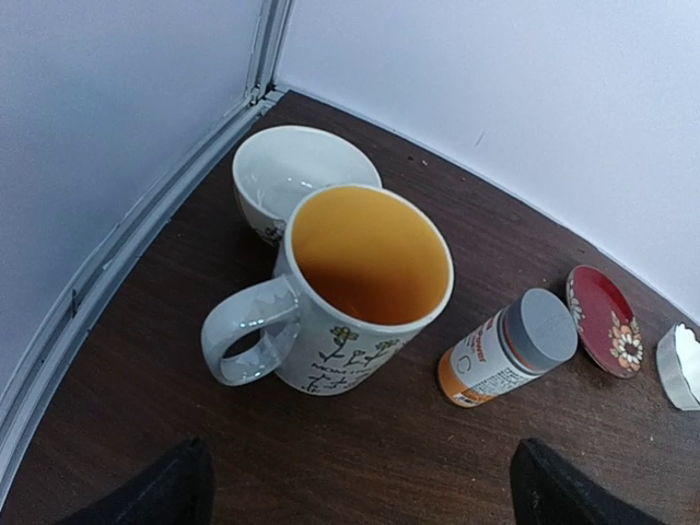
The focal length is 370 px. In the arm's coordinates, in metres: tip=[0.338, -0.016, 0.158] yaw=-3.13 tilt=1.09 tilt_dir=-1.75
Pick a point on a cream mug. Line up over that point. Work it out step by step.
Cream mug: pixel (363, 279)
Spot straight below the gripper: (284, 484)
Offset right in the image ~ 0.033 m
Offset up in the image ~ 0.133 m
Image right, in the arm's axes = (cos(yaw), sin(yaw)) = (cos(-3.13), sin(-3.13)) = (-1.000, -0.012)
Image up, in the arm's axes = (-sin(yaw), cos(yaw)) = (0.012, -1.000)
Move = offset right * image right + offset up * image up = 0.033 * (-1.000, -0.012) + 0.133 * (0.012, -1.000) = (-0.031, -0.133) m
Target = tip + move = (0.338, -0.016) + (-0.031, -0.133) = (0.307, -0.149) m
Distance to move = sqrt((-0.031)**2 + (-0.133)**2) = 0.137 m
Lined up to begin with (within 0.02 m)? 0.137 >= 0.02, so no
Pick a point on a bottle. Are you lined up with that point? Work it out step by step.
Bottle: pixel (531, 336)
Spot straight below the gripper: (284, 484)
Offset right in the image ~ 0.117 m
Offset up in the image ~ 0.076 m
Image right, in the arm's axes = (cos(yaw), sin(yaw)) = (cos(-3.13), sin(-3.13)) = (-1.000, -0.012)
Image up, in the arm's axes = (-sin(yaw), cos(yaw)) = (0.012, -1.000)
Move = offset right * image right + offset up * image up = 0.117 * (-1.000, -0.012) + 0.076 * (0.012, -1.000) = (-0.116, -0.077) m
Target = tip + move = (0.338, -0.016) + (-0.116, -0.077) = (0.222, -0.093) m
Distance to move = sqrt((-0.116)**2 + (-0.077)**2) = 0.139 m
Lined up (within 0.02 m)? 0.139 >= 0.02, so no
